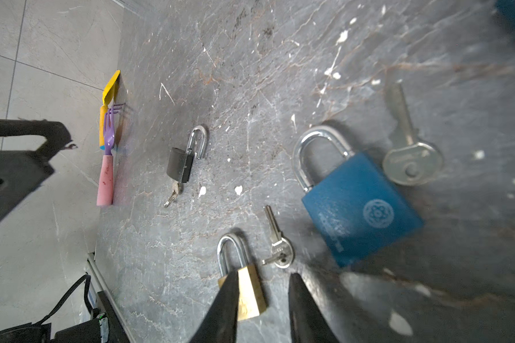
[request] What is the depth gap between the gripper fingertips and the small silver key @ [282, 257], along the approach direction only, in meters? Use a full sentence.
[reply] The approach-axis offset between the TCP and the small silver key @ [282, 257] is 0.020 metres.
[request] What is the depth gap between the gripper fingertips and the brass padlock @ [251, 306], along the approach direction only, in meters? Use a full sentence.
[reply] The approach-axis offset between the TCP and the brass padlock @ [251, 306] is 0.010 metres.
[request] is the small silver key @ [282, 257] more right than the gripper fingers
[reply] Yes.
[request] Before grasping the brass padlock @ [251, 306], what lateral and vertical alignment move is needed, in meters? Use a full sentence.
[reply] To aim the arm at the brass padlock @ [251, 306], jog it 0.006 metres left and 0.036 metres down.
[request] Gripper vs the blue padlock @ [359, 211] in the camera picture: move up or move down to point straight at it? Use a full sentence.
[reply] Pointing the TCP at the blue padlock @ [359, 211] means moving it in the image up.
[request] Where does the blue padlock @ [359, 211] sit, left or right, with respect to the gripper? Use a full sentence.
[reply] With the gripper as reference, the blue padlock @ [359, 211] sits to the right.
[request] What depth would a depth sensor at the camera report for the blue padlock @ [359, 211], in meters? Use a full sentence.
[reply] In camera coordinates, the blue padlock @ [359, 211] has a depth of 0.079 metres.
